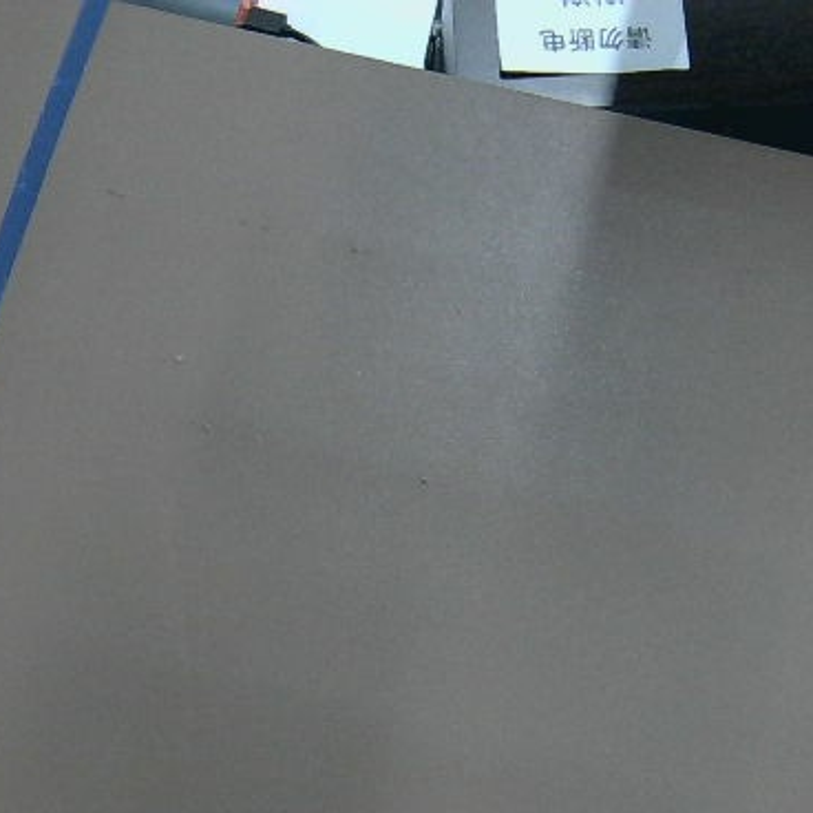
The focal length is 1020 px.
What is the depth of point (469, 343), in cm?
37.8
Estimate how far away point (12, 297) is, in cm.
38.3
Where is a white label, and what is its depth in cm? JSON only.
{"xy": [546, 34], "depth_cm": 43.2}
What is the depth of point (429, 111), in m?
0.40
